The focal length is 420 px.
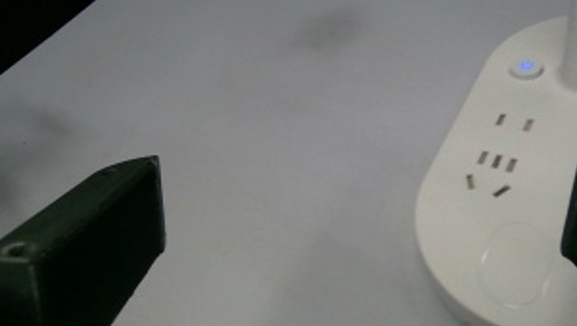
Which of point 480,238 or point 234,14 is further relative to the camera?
point 234,14

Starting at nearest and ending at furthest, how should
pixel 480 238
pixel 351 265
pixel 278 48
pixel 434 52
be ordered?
pixel 480 238 < pixel 351 265 < pixel 434 52 < pixel 278 48

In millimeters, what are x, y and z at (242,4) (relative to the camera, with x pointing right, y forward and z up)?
(-46, 419, 161)

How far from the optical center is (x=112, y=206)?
76 millimetres

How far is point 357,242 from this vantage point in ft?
0.722

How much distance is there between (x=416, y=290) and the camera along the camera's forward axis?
0.194 metres

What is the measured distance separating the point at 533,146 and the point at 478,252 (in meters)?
0.056

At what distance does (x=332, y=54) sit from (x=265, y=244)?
15.6cm

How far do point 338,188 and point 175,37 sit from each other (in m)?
0.278

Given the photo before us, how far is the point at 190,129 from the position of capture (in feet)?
1.091

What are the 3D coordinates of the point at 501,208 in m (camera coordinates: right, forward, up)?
(0.089, 0.168, -0.019)

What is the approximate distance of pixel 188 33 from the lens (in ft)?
1.400

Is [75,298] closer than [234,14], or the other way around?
[75,298]

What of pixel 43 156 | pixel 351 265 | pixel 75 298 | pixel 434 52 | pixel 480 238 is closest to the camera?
pixel 75 298

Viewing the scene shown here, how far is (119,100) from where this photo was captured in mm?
401

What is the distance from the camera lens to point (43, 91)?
1.571 ft

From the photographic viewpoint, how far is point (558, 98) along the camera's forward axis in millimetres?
185

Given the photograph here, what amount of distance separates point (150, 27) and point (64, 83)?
0.366 ft

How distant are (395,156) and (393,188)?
0.022 metres

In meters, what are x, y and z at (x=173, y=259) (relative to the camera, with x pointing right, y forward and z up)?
(-0.069, 0.264, -0.059)

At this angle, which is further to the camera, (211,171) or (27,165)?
(27,165)

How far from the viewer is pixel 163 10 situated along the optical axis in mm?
483

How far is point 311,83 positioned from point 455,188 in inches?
6.12
